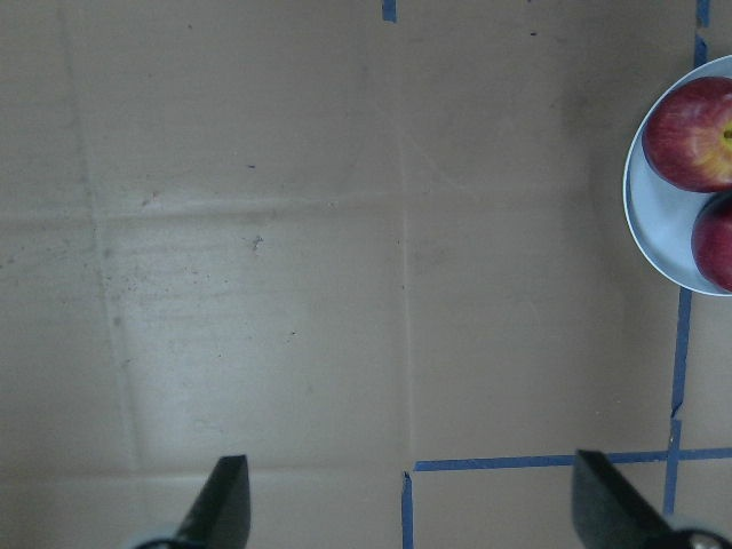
- If someone accidentally deleted half the image and the apple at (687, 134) survived, which half went, left or right?
1: left 2: right
- 1
- Is the statement 'the apple is to the right of the gripper, as the camera sees it' true or false?
1: true 2: false
- 1
